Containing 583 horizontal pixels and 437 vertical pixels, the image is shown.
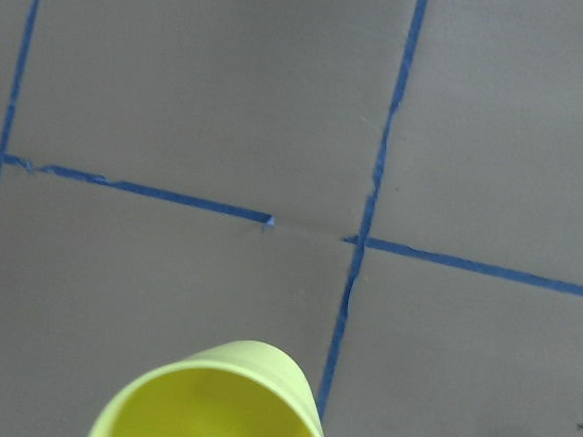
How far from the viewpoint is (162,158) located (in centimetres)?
50.4

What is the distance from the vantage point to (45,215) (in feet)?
1.689

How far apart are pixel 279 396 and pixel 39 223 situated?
0.423 metres

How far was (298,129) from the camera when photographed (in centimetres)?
49.2

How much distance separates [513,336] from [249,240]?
268mm

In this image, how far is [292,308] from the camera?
489 millimetres

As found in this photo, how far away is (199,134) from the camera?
1.645 feet

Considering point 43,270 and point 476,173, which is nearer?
point 476,173

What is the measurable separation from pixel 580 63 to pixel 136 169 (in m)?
0.445

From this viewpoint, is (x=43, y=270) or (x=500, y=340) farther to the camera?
(x=43, y=270)

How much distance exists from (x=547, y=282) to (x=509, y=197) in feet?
0.285

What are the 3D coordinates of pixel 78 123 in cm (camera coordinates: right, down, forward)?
(-22.5, -10.0, 51.4)

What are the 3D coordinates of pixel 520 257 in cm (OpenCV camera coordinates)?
(21.6, 3.7, 47.0)

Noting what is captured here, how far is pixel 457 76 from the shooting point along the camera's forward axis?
479mm

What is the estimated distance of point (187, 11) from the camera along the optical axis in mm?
505

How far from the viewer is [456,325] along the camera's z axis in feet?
1.555

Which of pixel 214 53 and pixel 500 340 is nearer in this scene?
pixel 500 340

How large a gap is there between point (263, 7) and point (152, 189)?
0.217m

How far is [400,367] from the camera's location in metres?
0.478

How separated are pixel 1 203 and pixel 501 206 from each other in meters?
0.513

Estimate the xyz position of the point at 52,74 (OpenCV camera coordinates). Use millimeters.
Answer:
(-255, -153, 518)
